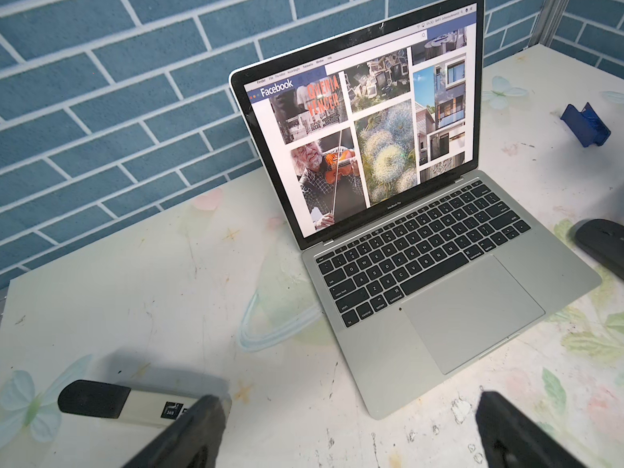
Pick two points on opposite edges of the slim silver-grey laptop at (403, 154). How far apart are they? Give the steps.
True size ≈ 34.6 cm
Endpoints: (353, 31), (485, 354)
Size in pixels = √((485 − 353)² + (354 − 31)²) = 349 px
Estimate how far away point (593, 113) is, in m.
0.430
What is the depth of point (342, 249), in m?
0.372
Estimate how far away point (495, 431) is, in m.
0.080
